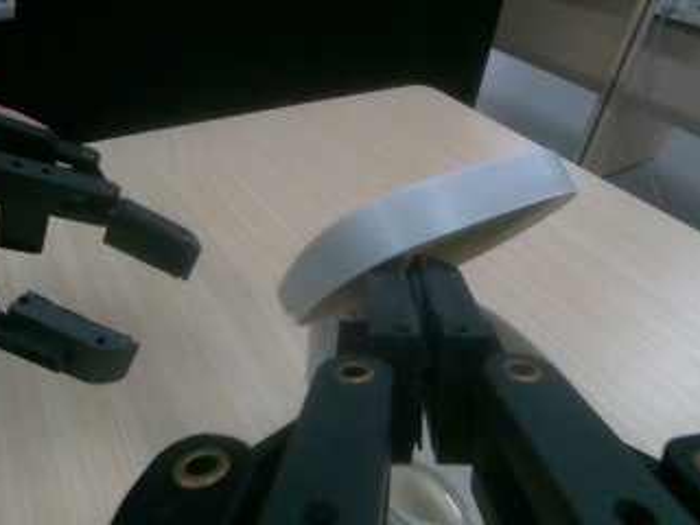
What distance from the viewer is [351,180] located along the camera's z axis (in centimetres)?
42.7

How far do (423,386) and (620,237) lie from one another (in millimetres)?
380

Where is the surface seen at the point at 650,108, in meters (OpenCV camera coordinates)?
(0.989, -0.508, 1.523)

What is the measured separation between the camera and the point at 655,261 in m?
0.369

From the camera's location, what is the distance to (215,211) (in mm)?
376

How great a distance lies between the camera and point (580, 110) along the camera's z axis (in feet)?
7.312

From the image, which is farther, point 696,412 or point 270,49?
point 270,49

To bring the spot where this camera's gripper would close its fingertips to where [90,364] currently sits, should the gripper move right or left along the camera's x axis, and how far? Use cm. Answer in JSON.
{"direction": "left", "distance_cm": 9.9}

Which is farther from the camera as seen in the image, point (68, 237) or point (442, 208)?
point (68, 237)

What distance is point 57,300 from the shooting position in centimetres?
29.6

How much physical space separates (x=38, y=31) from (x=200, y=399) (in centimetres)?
59.4

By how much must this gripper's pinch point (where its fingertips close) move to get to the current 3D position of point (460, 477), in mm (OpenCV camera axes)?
(41, 97, 114)

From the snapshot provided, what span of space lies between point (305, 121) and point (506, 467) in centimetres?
48.7

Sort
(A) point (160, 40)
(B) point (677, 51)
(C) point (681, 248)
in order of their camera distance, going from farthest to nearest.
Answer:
(B) point (677, 51), (A) point (160, 40), (C) point (681, 248)

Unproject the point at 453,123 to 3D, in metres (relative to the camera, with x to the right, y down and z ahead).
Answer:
(0.118, -0.158, 0.537)

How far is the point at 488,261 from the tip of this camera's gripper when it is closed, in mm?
258

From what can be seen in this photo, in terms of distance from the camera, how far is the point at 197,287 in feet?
1.022

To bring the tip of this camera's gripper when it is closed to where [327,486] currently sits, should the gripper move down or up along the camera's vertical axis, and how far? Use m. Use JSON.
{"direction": "down", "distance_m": 0.016}

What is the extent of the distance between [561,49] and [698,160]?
36.90 inches

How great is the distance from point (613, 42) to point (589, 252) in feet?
4.977

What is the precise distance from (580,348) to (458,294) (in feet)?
0.802

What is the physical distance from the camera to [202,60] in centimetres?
75.5

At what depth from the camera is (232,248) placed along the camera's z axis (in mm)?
344

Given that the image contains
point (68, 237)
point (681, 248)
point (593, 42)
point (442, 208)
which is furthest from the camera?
point (593, 42)

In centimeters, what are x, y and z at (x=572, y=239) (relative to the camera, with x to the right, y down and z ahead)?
(18.2, -1.9, 38.3)

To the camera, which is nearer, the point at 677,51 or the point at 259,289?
the point at 259,289

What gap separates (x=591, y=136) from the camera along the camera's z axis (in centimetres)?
166.6
